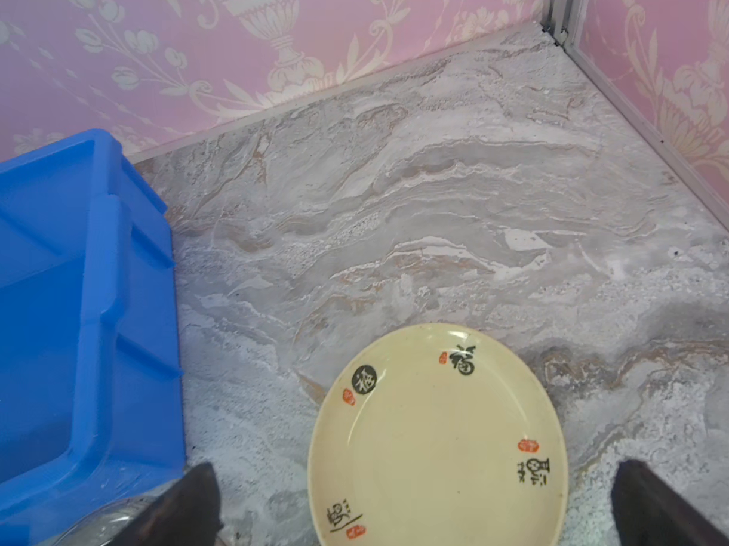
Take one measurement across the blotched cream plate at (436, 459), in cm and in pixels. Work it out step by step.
Physical size ≈ 15.2 cm
Edge pixels: (308, 470), (567, 473)
Size in pixels = √((567 − 308)² + (473 − 470)²) = 259 px
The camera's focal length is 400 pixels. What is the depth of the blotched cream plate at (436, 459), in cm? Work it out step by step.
Distance from the camera = focal length × physical size / size in pixels = 400 × 15.2 / 259 = 23.5 cm
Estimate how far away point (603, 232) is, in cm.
31.9
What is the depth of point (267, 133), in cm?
43.3
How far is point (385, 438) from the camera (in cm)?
26.3
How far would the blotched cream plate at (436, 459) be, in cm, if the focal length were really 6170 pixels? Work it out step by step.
Distance from the camera = focal length × physical size / size in pixels = 6170 × 15.2 / 259 = 362.1 cm
